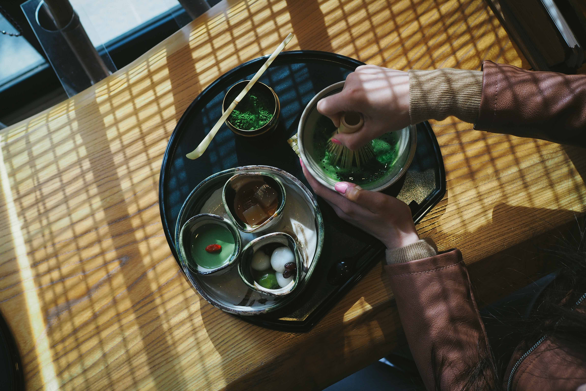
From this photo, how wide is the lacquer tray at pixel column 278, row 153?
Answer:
The estimated width of the lacquer tray at pixel column 278, row 153 is 12.4 inches.
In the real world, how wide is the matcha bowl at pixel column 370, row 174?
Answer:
The real-world width of the matcha bowl at pixel column 370, row 174 is close to 5.0 inches.
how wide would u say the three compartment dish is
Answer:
The real width of the three compartment dish is roughly 6.5 inches.
